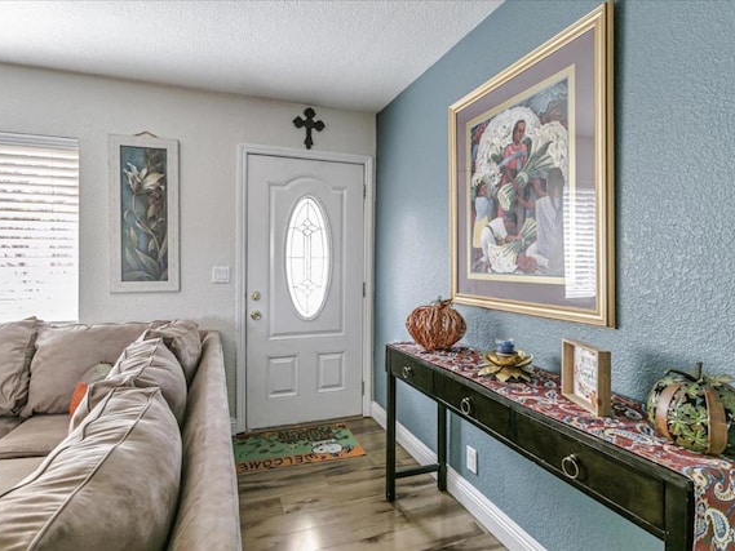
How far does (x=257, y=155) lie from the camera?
295cm

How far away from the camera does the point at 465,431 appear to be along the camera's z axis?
218cm

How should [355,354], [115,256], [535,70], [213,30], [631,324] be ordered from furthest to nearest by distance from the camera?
1. [355,354]
2. [115,256]
3. [213,30]
4. [535,70]
5. [631,324]

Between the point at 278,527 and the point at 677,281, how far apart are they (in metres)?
1.90

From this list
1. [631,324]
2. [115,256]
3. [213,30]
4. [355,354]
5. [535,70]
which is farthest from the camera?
[355,354]

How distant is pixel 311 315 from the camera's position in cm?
313

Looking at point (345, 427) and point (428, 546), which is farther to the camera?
point (345, 427)

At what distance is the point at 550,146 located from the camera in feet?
5.32

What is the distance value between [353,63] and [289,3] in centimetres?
64

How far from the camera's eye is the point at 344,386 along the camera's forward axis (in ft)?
10.6

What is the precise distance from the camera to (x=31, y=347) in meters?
2.12

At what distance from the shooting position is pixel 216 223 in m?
2.87

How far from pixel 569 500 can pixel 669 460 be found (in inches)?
30.7

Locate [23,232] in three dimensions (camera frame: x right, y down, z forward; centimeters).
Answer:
(-211, -26, 248)

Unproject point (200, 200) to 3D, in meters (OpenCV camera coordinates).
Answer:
(-1.15, -0.52, 2.83)

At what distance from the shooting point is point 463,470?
7.17 feet

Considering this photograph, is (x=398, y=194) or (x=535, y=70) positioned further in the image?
(x=398, y=194)

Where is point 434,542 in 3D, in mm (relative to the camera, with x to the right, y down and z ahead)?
(297, 1192, 1870)

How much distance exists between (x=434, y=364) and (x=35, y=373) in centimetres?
197

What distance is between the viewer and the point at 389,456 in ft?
7.19

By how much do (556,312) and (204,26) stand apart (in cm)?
211

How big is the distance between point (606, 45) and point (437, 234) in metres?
1.22

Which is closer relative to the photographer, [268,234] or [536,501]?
[536,501]
